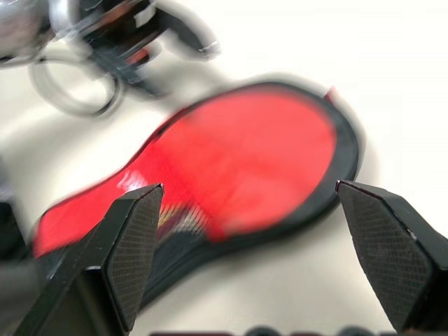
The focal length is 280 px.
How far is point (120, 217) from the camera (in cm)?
7.2
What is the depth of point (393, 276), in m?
0.071
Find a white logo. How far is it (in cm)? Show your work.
Location: (133, 180)
Edges: (117, 185), (143, 176)
Apparent size = sqrt((143 - 117)**2 + (185 - 176)**2) = 28 px
True size ~ 2.3 cm
Distance from the camera = focal length * true size / apparent size = 280 * 2.3 / 28 = 23.0 cm
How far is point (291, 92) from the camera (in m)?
0.238
